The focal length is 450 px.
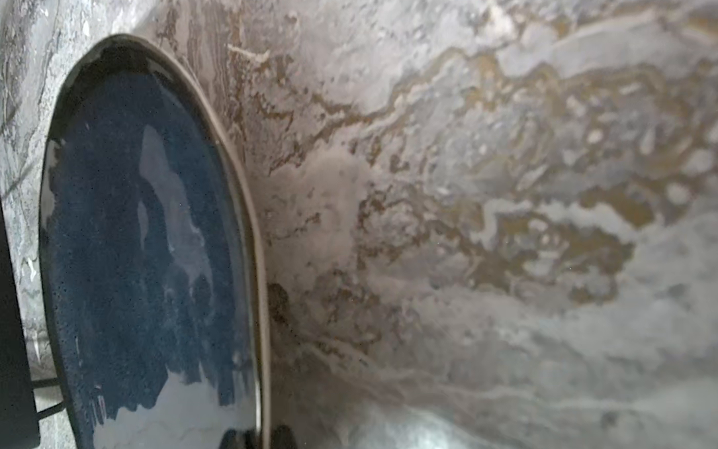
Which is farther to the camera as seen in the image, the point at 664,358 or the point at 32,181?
the point at 32,181

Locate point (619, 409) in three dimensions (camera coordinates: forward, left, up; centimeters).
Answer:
(8.6, -4.0, -2.8)

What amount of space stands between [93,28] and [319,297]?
5.70 inches

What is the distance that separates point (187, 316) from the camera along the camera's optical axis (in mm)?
124

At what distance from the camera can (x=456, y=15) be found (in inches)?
3.51

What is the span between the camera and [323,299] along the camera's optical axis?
11.6 cm

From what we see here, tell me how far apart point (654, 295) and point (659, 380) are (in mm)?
12

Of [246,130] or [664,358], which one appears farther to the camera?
[246,130]

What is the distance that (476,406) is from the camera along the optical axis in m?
0.099

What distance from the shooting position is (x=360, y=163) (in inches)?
4.12

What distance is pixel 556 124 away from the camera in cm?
8.4

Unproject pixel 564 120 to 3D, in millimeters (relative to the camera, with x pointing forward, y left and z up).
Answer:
(83, -33, 16)

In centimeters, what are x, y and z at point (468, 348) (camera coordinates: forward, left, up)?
(9.8, -2.0, -2.3)

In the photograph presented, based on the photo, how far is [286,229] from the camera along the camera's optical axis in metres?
0.120

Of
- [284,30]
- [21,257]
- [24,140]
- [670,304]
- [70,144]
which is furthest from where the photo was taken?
[21,257]

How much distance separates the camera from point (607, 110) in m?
0.080

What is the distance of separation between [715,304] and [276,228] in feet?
0.280

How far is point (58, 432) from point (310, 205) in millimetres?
244

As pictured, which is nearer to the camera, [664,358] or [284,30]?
[664,358]

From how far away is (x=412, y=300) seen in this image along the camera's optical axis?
10.3 cm

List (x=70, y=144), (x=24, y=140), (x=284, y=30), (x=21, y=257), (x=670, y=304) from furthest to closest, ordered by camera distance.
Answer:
(x=21, y=257)
(x=24, y=140)
(x=70, y=144)
(x=284, y=30)
(x=670, y=304)

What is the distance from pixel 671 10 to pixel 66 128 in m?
0.178

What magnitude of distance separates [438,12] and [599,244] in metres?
0.048
